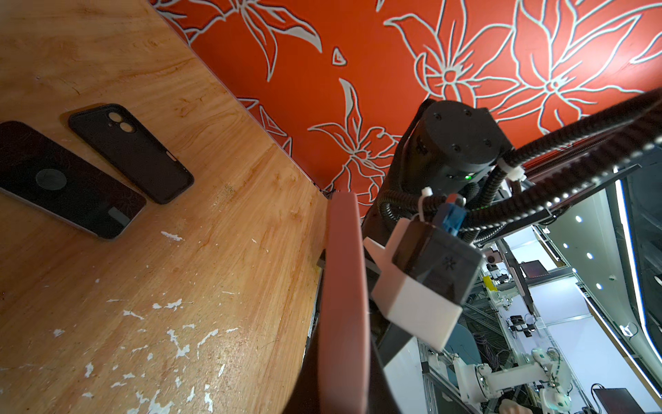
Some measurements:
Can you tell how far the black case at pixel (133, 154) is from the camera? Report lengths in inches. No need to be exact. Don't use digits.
Thirteen inches.
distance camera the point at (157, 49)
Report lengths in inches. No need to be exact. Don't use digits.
Eighteen inches.
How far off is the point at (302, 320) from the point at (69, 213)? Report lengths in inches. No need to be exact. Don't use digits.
Fifteen inches.
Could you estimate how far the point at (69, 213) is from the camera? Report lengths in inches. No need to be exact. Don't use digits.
Ten inches.
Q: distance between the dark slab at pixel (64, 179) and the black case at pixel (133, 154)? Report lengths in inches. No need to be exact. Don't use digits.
Three inches.
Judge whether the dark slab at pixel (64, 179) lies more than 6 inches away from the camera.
Yes.
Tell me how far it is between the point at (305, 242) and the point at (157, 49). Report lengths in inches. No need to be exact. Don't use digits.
Nineteen inches.
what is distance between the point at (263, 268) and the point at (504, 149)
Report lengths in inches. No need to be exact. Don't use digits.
Sixteen inches.
